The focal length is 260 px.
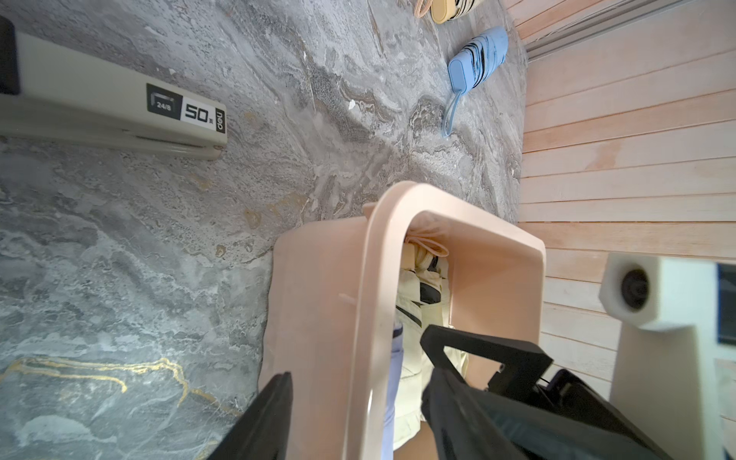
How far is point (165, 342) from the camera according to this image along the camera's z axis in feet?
0.555

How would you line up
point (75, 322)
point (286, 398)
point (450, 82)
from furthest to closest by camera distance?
point (450, 82) → point (75, 322) → point (286, 398)

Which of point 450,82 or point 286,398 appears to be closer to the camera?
point 286,398

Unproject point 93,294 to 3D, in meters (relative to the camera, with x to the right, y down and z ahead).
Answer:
(-0.152, 0.031, 0.146)

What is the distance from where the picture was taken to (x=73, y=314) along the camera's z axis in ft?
0.461

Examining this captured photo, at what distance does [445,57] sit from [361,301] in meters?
0.418

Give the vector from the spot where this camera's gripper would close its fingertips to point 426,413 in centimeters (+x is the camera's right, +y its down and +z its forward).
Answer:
(3.0, 2.6, 2.3)

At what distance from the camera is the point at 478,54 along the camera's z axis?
0.393 metres

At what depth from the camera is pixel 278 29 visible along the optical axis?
0.695ft

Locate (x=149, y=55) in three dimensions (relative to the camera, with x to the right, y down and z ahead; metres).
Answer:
(-0.129, -0.103, 0.157)

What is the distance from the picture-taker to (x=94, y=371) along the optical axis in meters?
0.147

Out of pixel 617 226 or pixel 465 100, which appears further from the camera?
pixel 617 226

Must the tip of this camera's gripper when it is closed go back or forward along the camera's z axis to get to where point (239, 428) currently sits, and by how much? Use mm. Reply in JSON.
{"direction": "back", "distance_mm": 29}

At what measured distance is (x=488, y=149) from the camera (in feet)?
1.719

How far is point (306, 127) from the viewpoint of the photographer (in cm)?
23.3

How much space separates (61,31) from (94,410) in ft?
0.637

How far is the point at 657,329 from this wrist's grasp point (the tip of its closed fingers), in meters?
0.134

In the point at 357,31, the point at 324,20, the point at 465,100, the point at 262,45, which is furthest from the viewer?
the point at 465,100

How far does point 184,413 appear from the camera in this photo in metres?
0.178

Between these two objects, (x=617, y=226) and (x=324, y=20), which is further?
(x=617, y=226)

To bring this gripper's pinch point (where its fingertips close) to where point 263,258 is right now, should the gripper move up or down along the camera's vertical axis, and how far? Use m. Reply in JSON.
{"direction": "up", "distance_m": 0.033}

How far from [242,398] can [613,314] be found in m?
0.252

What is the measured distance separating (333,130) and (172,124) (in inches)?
5.71

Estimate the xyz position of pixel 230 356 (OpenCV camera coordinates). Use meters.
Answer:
(-0.100, 0.087, 0.198)

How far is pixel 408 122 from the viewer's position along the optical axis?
0.336 meters

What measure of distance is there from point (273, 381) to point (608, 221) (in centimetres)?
80.1

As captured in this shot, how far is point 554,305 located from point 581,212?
0.230 m
